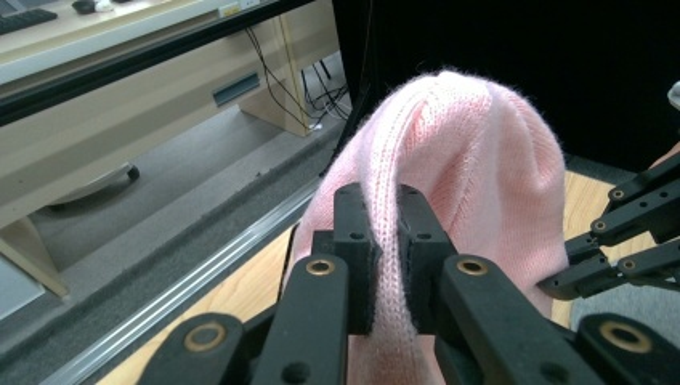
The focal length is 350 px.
Tell me the distance from the camera to point (95, 286). Round it. Answer: 120 centimetres
I need to know: is point (565, 15) over 60 centimetres from the camera? Answer yes or no. Answer: yes
Camera-to-point (467, 310) range? Round it. Answer: 6 centimetres
